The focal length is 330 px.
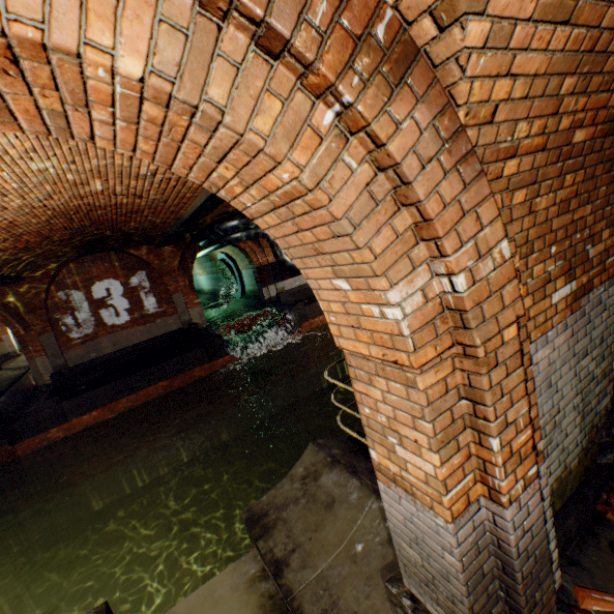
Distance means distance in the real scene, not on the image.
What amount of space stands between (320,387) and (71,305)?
11.4 meters

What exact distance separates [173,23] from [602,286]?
3645 mm

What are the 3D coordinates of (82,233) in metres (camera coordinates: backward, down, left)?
(-8.46, -1.88, 5.74)

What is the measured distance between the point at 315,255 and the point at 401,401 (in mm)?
966

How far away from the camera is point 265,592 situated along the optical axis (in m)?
3.61

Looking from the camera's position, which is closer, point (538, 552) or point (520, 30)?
point (520, 30)

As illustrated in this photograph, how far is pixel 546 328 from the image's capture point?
8.23ft

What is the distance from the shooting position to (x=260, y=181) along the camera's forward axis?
1.46 metres

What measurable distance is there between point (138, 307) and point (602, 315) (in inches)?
598

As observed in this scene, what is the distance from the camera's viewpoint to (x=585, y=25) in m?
1.54

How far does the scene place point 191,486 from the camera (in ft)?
42.1

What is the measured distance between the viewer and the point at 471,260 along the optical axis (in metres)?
1.58

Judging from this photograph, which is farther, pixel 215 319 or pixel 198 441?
pixel 215 319

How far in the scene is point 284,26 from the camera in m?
1.06

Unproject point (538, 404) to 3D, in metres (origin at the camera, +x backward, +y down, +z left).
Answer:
(-2.55, 0.75, -1.78)

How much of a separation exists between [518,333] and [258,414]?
1442 cm

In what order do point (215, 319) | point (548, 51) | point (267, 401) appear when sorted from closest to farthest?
point (548, 51), point (267, 401), point (215, 319)

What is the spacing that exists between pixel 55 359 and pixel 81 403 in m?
2.65

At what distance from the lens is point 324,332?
49.6 feet

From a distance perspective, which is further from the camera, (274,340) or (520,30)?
(274,340)

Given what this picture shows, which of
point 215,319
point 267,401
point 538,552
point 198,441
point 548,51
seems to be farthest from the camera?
point 215,319

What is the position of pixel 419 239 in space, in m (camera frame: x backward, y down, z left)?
(-1.58, -0.32, -0.54)

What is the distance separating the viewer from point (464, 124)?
1469 mm
